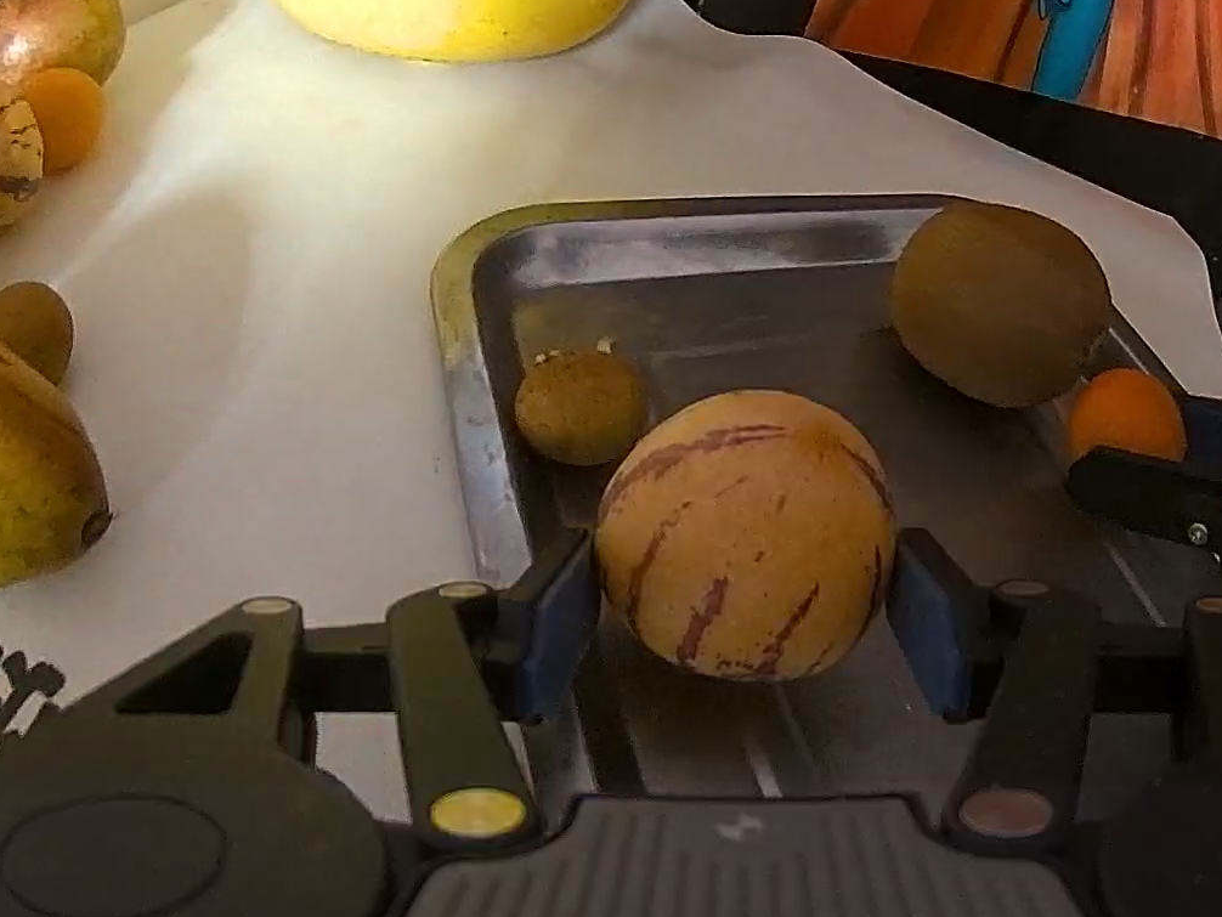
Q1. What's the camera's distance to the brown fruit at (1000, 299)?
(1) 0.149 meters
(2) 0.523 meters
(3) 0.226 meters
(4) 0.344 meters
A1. 3

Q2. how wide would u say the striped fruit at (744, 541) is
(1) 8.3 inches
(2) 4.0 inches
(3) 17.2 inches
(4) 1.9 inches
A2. 4

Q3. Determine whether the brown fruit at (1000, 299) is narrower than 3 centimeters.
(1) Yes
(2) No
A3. 2

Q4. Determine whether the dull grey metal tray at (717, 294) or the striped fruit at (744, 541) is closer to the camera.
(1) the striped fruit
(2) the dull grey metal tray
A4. 1

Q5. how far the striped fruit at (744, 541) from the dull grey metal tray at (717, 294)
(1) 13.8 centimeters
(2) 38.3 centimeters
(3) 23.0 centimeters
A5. 1

